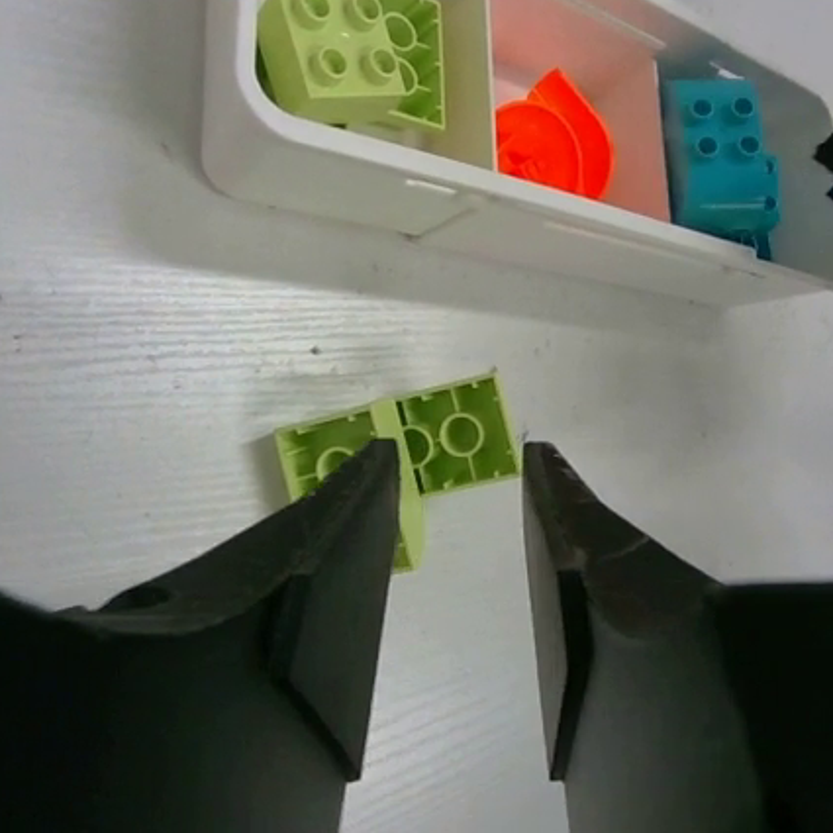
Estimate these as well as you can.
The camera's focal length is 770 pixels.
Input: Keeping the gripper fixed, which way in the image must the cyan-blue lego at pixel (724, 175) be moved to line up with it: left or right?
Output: left
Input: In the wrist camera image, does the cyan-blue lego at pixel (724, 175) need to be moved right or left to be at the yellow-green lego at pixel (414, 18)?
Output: left
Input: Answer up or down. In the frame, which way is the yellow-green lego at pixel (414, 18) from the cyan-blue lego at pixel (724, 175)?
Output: up
